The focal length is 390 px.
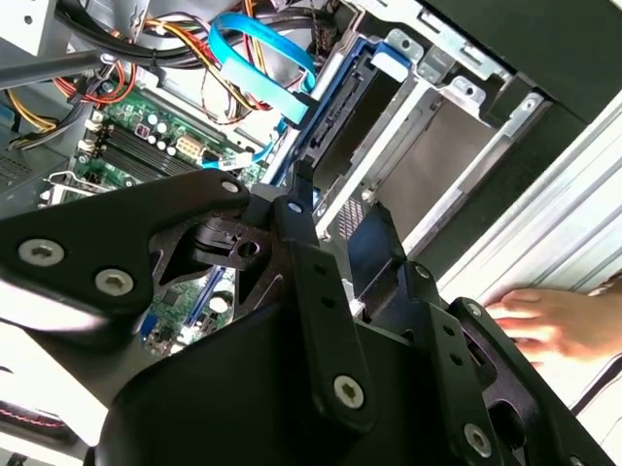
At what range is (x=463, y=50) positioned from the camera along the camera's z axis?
0.505 ft

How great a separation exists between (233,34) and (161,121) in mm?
115

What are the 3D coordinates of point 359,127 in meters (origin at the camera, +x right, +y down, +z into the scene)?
(0.024, -0.050, 0.186)

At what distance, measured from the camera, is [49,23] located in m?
0.16

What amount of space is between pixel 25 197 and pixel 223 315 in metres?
0.21

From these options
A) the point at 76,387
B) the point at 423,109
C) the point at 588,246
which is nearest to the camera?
the point at 76,387

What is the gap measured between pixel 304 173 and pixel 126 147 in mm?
250

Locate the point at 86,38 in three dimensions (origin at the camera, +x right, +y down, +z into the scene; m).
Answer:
(-0.134, -0.115, 0.227)

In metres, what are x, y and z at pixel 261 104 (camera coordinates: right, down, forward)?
(-0.034, -0.092, 0.277)

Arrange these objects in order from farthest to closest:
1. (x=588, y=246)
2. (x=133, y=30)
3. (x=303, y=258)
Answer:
1. (x=588, y=246)
2. (x=133, y=30)
3. (x=303, y=258)

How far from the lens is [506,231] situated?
1.259ft

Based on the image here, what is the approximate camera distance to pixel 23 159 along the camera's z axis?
325 millimetres

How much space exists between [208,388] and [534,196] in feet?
1.26

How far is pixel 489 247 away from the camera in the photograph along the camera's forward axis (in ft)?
1.29

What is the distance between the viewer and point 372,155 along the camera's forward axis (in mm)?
190

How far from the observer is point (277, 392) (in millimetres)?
67

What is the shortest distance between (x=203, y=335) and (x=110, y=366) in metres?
0.40

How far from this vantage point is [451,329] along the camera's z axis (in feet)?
0.32

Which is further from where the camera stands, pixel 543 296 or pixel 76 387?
pixel 543 296

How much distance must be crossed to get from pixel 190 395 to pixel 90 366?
0.02 meters

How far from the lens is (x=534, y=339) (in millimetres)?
392

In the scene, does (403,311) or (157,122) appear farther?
(157,122)

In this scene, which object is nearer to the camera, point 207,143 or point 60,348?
point 60,348
